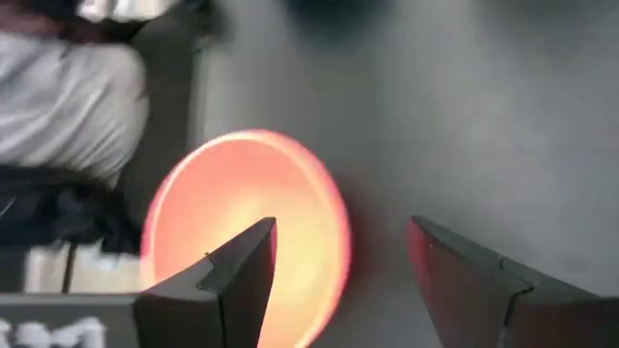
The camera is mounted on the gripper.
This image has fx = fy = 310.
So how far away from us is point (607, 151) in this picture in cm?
In this image, the depth of point (607, 151) is roughly 19.1 centimetres.
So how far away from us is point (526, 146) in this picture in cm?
In this image, the depth of point (526, 146) is roughly 20.9 centimetres.
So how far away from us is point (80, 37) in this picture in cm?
In this image, the depth of point (80, 37) is roughly 68.9 centimetres.
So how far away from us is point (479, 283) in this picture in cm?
In this image, the depth of point (479, 283) is roughly 6.7 centimetres.
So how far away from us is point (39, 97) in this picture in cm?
In this image, the depth of point (39, 97) is roughly 60.8 centimetres.
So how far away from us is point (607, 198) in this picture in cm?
In this image, the depth of point (607, 198) is roughly 18.7 centimetres.
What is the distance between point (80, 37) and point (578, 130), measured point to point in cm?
Taking depth into account, point (80, 37) and point (578, 130) are 89.0 centimetres apart.
